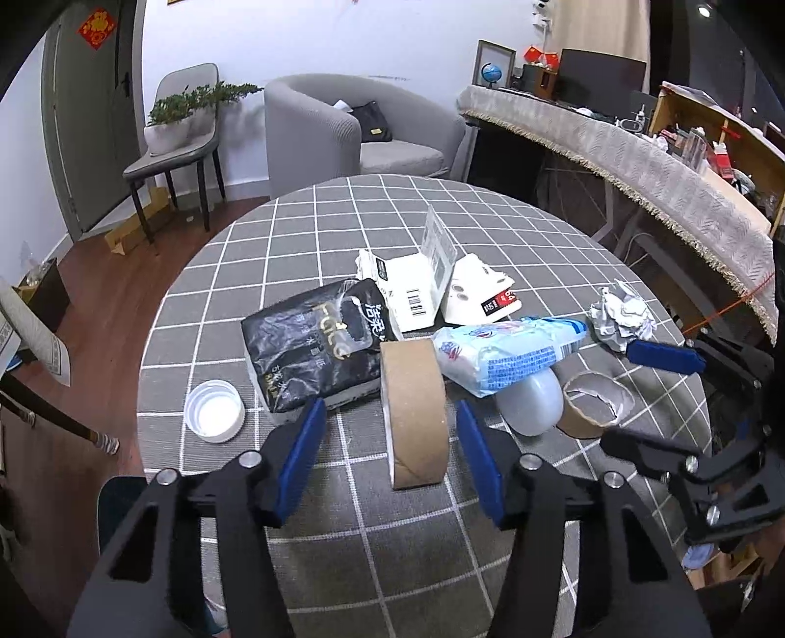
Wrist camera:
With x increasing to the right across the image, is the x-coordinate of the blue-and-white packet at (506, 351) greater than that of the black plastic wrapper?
yes
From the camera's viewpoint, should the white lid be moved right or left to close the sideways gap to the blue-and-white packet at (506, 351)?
right
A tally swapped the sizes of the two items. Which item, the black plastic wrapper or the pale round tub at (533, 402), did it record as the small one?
the black plastic wrapper
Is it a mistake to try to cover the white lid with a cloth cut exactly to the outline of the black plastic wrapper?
no
